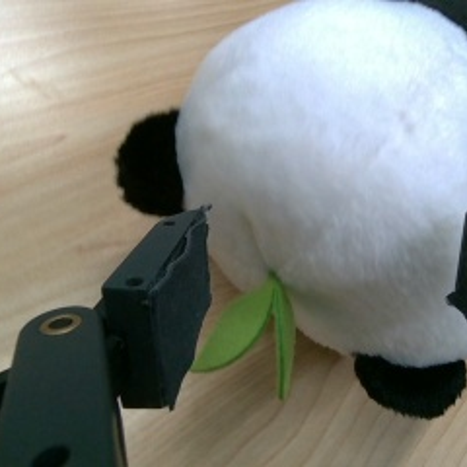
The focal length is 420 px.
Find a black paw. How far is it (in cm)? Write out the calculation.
Position in the image: (417, 392)
Endpoints: (408, 414), (410, 368)
Span in the image = sqrt((410 - 408)^2 + (414 - 368)^2) = 46 px
Actual span ≈ 1.4 cm
Distance from the camera = focal length * actual span / span in the image = 420 * 1.4 / 46 = 12.8 cm
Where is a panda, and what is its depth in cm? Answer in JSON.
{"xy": [382, 115], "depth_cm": 11.4}
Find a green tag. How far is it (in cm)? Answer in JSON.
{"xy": [244, 318], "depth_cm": 12.6}
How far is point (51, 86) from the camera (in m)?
0.210
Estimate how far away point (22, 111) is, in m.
0.196
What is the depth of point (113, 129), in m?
0.207
